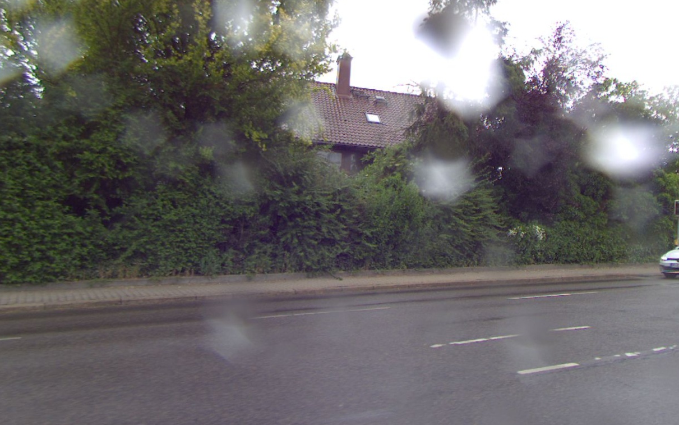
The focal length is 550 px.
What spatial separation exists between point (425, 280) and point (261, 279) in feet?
14.4

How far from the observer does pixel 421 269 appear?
17.2m

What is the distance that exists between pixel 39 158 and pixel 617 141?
20227 millimetres

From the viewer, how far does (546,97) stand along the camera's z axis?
1934 cm

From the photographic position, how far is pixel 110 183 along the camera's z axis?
49.6 feet

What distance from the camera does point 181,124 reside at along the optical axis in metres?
13.9

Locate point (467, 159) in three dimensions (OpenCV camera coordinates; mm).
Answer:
(4943, -1980, 21190)

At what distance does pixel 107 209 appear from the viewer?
13.5 metres

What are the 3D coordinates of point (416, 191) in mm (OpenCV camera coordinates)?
(2695, -702, 19087)

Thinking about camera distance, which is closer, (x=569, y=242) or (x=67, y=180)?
(x=67, y=180)

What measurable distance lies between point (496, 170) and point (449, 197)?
159 inches

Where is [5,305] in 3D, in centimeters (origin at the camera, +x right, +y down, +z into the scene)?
(-613, 163, 1028)

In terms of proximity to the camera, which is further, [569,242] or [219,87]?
[569,242]

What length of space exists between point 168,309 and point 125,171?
337 cm

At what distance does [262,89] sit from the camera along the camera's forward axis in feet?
44.9

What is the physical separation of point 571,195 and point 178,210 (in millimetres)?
14462

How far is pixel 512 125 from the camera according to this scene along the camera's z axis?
63.6 feet

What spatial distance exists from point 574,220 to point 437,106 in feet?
22.1

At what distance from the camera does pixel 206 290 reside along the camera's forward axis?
12.2 metres

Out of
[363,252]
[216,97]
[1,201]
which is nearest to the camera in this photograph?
[1,201]

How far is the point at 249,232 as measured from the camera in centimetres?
1511

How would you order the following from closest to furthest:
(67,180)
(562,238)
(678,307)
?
(678,307) → (67,180) → (562,238)

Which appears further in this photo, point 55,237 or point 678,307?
point 55,237
